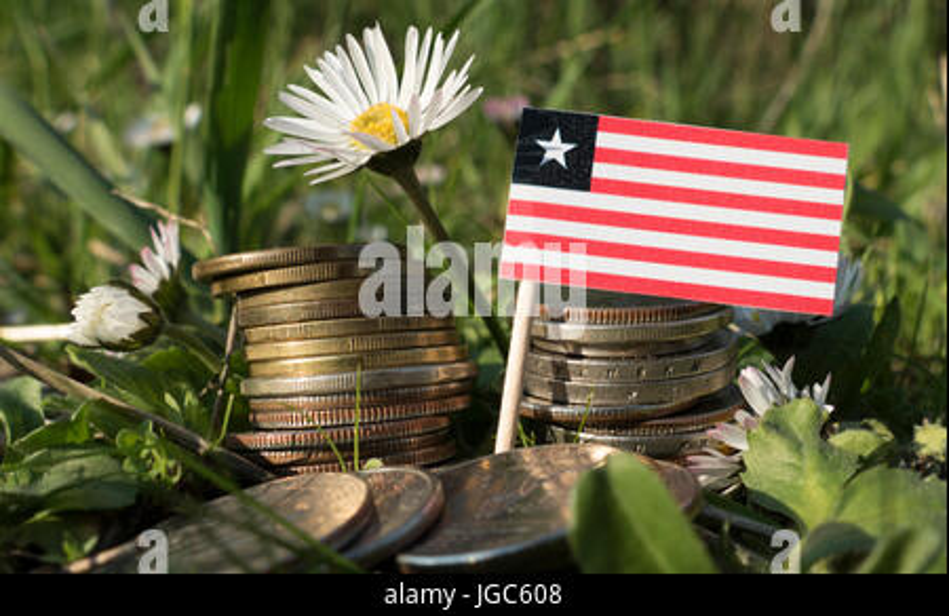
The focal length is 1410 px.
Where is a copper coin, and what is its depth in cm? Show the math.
Position in the image: (254, 530)
Endpoints: (68, 570), (370, 501)
Apparent size = √((370 - 68)² + (570 - 501)²) = 310 px
Physical size ≈ 2.6 cm
Depth = focal length · physical size / apparent size = 1410 · 2.6 / 310 = 11.8 cm
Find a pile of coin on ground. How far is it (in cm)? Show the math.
Position in the image: (336, 366)
Endpoints: (201, 262), (452, 456)
Apparent size = √((452 - 201)² + (456 - 262)²) = 317 px
Physical size ≈ 3.2 cm
Depth = focal length · physical size / apparent size = 1410 · 3.2 / 317 = 14.2 cm
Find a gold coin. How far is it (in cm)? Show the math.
Position in the image: (361, 380)
Endpoints: (241, 391), (477, 370)
Apparent size = √((477 - 241)² + (391 - 370)²) = 237 px
Physical size ≈ 2.3 cm
Depth = focal length · physical size / apparent size = 1410 · 2.3 / 237 = 13.7 cm
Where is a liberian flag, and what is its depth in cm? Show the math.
Position in the image: (678, 212)
Endpoints: (513, 195), (838, 228)
Apparent size = √((838 - 513)² + (228 - 195)²) = 327 px
Physical size ≈ 3.2 cm
Depth = focal length · physical size / apparent size = 1410 · 3.2 / 327 = 13.8 cm
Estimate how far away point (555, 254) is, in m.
0.14
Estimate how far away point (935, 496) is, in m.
0.11
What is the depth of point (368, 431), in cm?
13.8
